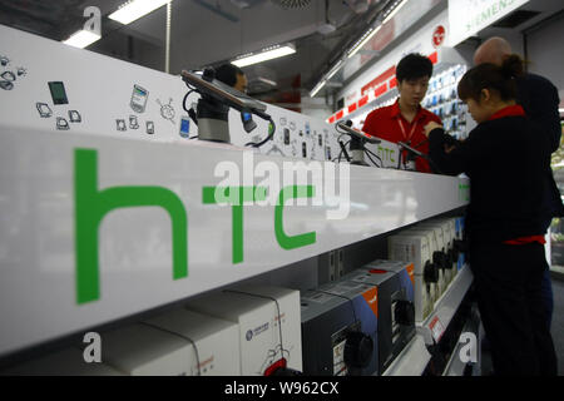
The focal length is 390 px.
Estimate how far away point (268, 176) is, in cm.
67.6
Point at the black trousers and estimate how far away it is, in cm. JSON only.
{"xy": [514, 307], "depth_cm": 178.1}
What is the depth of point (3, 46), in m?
1.74
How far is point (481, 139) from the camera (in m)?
1.77
